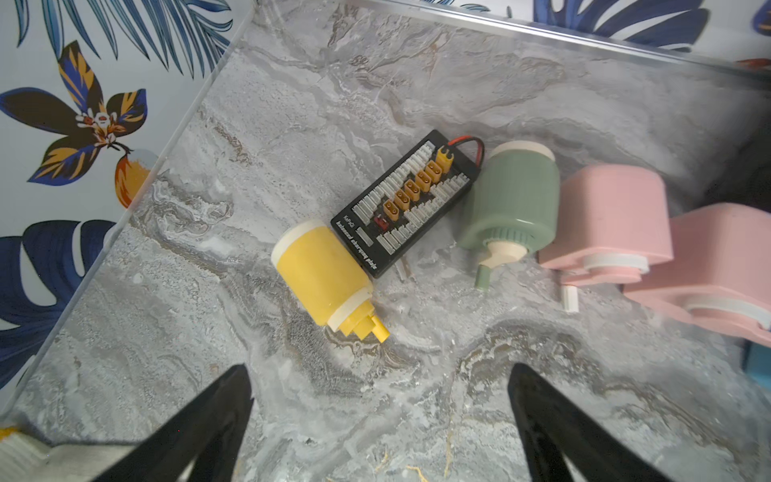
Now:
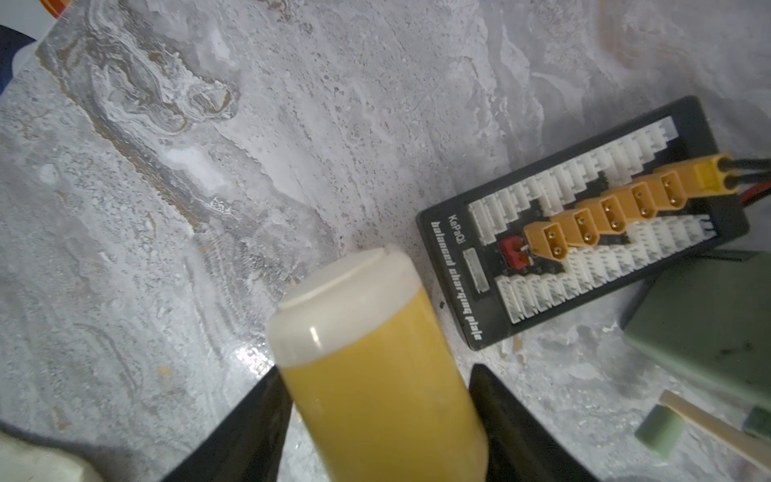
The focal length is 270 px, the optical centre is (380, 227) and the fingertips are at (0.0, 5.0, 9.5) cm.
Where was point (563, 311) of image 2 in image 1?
[416, 240]
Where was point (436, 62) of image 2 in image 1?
[324, 156]
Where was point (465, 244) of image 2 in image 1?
[355, 227]
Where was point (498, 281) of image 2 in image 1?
[377, 238]
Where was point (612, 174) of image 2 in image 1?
[414, 172]
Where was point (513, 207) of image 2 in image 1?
[373, 202]
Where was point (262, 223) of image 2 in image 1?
[255, 261]
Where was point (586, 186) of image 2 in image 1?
[403, 181]
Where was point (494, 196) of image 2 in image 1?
[362, 201]
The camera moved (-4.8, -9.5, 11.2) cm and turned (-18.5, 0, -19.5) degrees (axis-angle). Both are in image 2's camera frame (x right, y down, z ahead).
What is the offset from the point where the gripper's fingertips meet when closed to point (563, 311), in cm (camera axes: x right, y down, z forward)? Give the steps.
Match in image 1: (416, 240)
Lens distortion: small
Without the rotation = (416, 240) rotated by (18.5, 0, 19.5) degrees = (426, 165)
Disparity in y = 165 − 311 = -146 px
Pixels from centre = 165 − 227 = -62 px
Depth = (focal length × move down − pixels from centre × move ahead) / disparity = (270 × (-9.5) − (-62) × 11.2) / (-146) = (-2565 − (-694.4)) / (-146) = -1870.6 / (-146) = 12.8 cm
Right of the camera ≈ 8.7 cm
Down from the camera ≈ 3.7 cm
From the fingertips = (right, down, depth) − fingertips = (8.7, 3.7, 12.8) − (0.0, 5.0, 9.5) = (8.7, -1.3, 3.3) cm
Between the fingers? no
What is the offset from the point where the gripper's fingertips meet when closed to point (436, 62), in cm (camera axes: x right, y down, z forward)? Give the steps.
Match in image 1: (324, 156)
Lens distortion: small
Without the rotation = (324, 156) rotated by (18.5, 0, 19.5) degrees = (363, 33)
Disparity in x = 363 − 436 = -73 px
Pixels from centre = 363 − 380 = -17 px
Depth = (focal length × move right − pixels from centre × move ahead) / disparity = (270 × (-4.8) − (-17) × 11.2) / (-73) = (-1296 − (-190.4)) / (-73) = -1105.6 / (-73) = 15.1 cm
Right of the camera ≈ 3.2 cm
Down from the camera ≈ -8.6 cm
From the fingertips = (right, down, depth) − fingertips = (3.2, -8.6, 15.1) − (0.0, 5.0, 9.5) = (3.2, -13.6, 5.6) cm
Between the fingers? no
